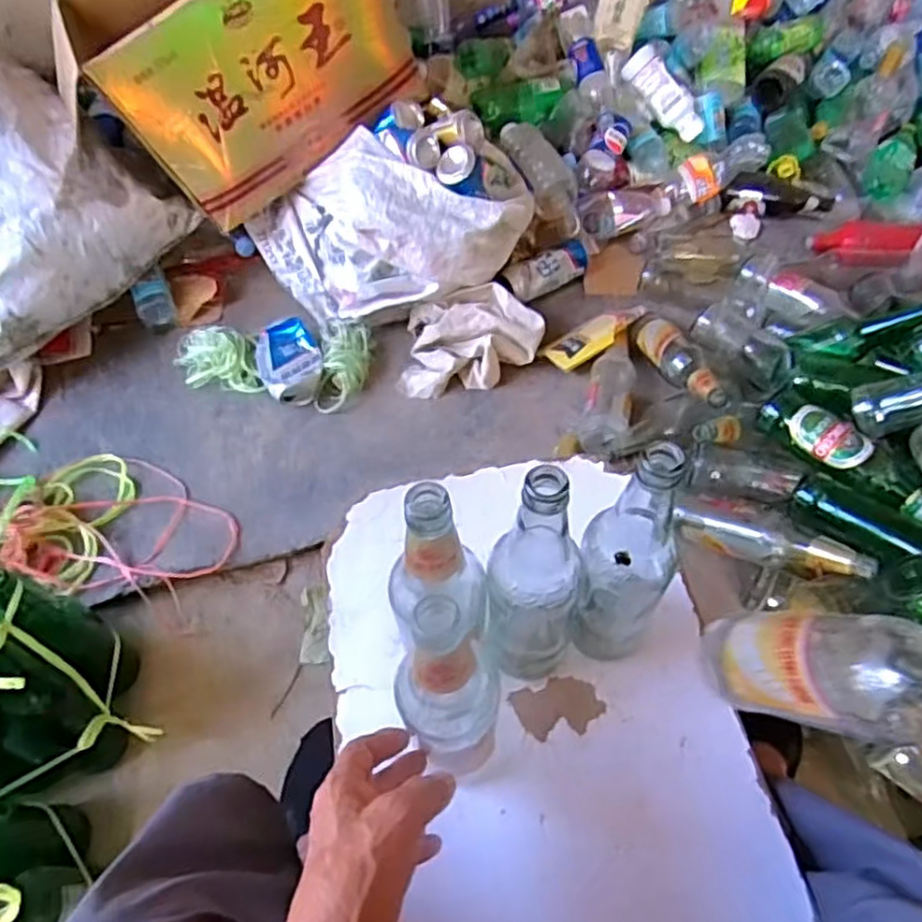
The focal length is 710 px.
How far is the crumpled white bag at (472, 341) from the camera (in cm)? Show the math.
Edge pixels: (401, 373), (545, 331)
True size ≈ 23.3 cm
Size in the image = √((545 − 401)² + (373 − 331)²) = 150 px
Distance from the camera = focal length × true size ÷ size in the image = 710 × 23.3 ÷ 150 = 110.3 cm
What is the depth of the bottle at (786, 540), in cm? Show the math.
Edge pixels: (676, 506), (877, 573)
True size ≈ 26.4 cm
Size in the image = √((877 − 676)² + (573 − 506)²) = 212 px
Distance from the camera = focal length × true size ÷ size in the image = 710 × 26.4 ÷ 212 = 88.4 cm
